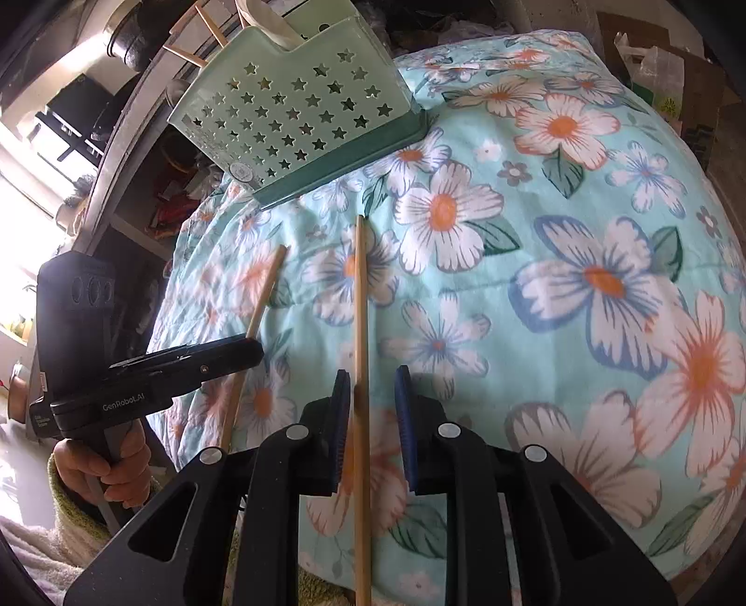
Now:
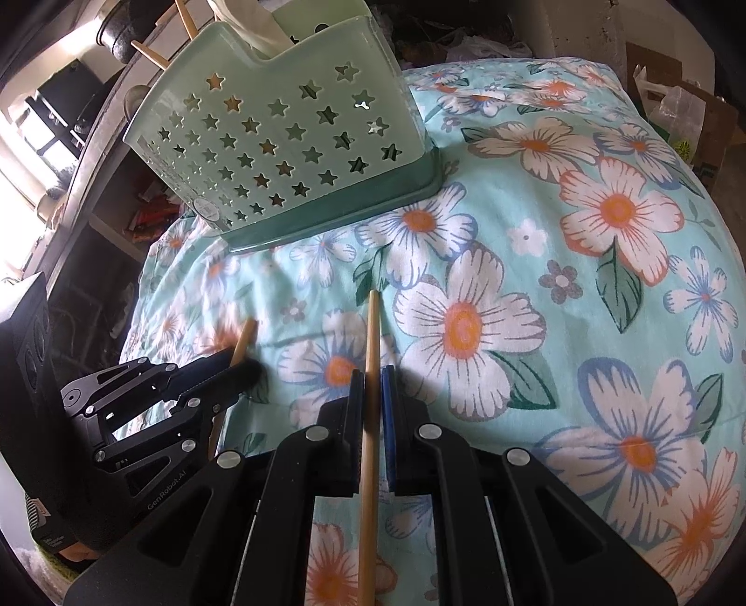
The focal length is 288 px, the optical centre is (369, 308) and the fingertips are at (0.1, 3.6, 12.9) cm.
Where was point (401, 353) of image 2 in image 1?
[400, 241]
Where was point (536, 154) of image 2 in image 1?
[498, 101]
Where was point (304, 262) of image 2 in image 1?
[324, 199]
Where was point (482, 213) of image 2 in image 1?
[455, 142]
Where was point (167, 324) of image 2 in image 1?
[204, 276]
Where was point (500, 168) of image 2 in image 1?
[469, 113]
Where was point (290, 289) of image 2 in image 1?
[313, 219]
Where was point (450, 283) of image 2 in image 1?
[432, 185]
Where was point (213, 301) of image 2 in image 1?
[248, 247]
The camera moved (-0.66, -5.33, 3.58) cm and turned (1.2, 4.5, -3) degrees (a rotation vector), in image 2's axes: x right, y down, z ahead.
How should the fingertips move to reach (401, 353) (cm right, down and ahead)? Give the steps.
In image 1: (400, 241)
Lens distortion: small
With the camera's turn undone = (400, 241) rotated by (-1.2, -4.5, 3) degrees = (380, 249)
Shift in y = 249 - 353 = -104 px
Pixels from centre = 249 - 308 = -59 px
Depth = (focal length · move down - pixels from centre · move ahead) / shift = (288 · (-5.33) - (-59) · 3.58) / (-104) = (-1535.04 - (-211.22)) / (-104) = -1323.82 / (-104) = 12.7 cm
Right of the camera = (x - centre x) · depth / focal length = (401 - 369) · 12.7 / 288 = 1.4 cm
Down from the camera = (y - centre y) · depth / focal length = (353 - 308) · 12.7 / 288 = 2.0 cm
Offset = (right, down, depth) - fingertips = (1.4, 2.0, 12.7) - (0.1, 3.6, 12.9) = (1.3, -1.6, -0.2) cm
Between the fingers? maybe
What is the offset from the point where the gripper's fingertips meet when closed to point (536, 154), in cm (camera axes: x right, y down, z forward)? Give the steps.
In image 1: (498, 101)
Lens distortion: too large to triangulate
Estimated depth ≈ 12.3 cm
Right of the camera ≈ 9.3 cm
Down from the camera ≈ -8.6 cm
Offset = (right, down, depth) - fingertips = (9.3, -8.6, 12.3) - (0.1, 3.6, 12.9) = (9.2, -12.2, -0.6) cm
Between the fingers? no
